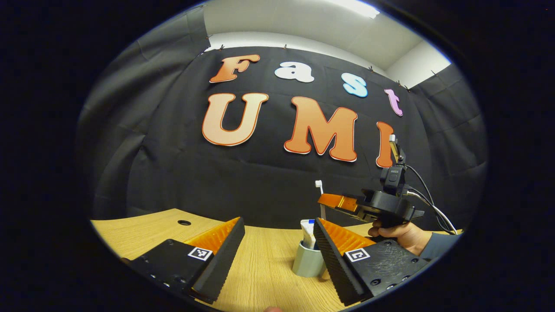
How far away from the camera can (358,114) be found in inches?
26.55

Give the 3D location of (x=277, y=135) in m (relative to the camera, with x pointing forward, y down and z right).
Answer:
(0.631, -0.125, -0.001)

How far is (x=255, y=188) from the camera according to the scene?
0.607 metres

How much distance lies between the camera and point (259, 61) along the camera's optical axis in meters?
0.684

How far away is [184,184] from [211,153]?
0.759 feet

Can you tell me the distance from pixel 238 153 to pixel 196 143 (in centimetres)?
23.6

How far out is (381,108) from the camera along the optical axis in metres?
0.691

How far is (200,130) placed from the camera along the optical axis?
615 millimetres

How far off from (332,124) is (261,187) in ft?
1.651

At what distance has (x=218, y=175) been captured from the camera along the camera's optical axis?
0.597 m

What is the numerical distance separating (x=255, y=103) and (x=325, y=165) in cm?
49.4

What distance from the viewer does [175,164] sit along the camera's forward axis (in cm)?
57.4

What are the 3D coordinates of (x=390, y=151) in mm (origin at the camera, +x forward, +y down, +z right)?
(636, -60, 692)

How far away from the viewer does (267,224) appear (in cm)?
59.1

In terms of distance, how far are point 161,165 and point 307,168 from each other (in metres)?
0.768

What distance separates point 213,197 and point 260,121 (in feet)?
1.541

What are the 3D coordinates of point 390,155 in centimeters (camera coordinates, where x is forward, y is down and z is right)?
(63.3, -2.7, 68.3)

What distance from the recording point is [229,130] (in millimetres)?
616
